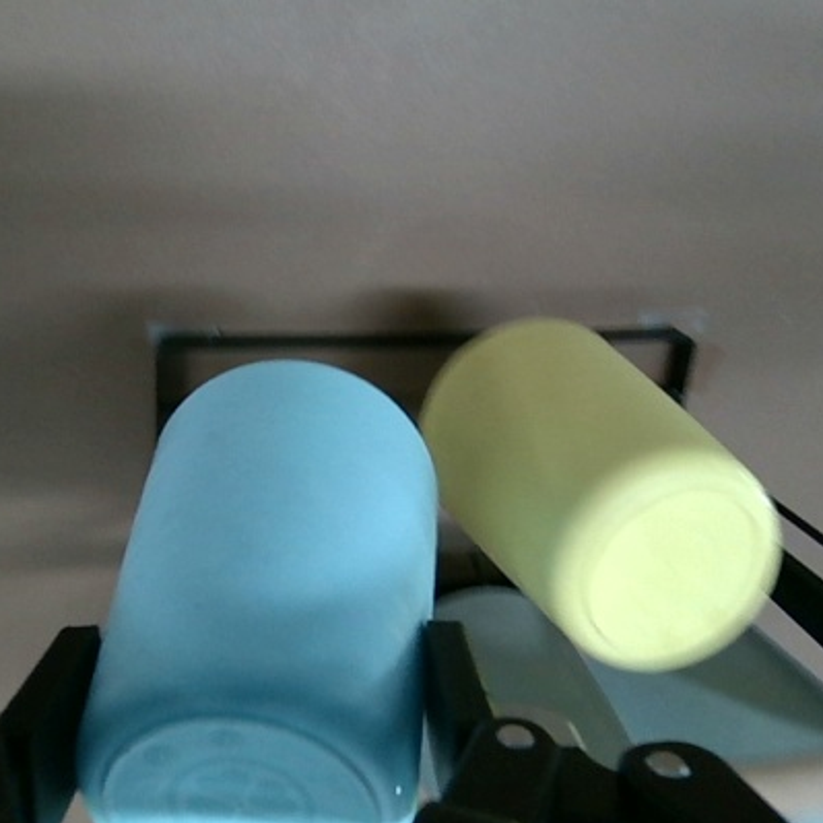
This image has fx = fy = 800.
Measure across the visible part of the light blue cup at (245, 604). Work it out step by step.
Actual size ≈ 5.7 cm
Endpoints: (115, 594), (426, 618)
Size in pixels = √((426 - 115)² + (618 - 594)²) = 312 px
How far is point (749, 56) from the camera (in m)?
0.314
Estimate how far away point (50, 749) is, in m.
0.128
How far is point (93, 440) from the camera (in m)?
0.323
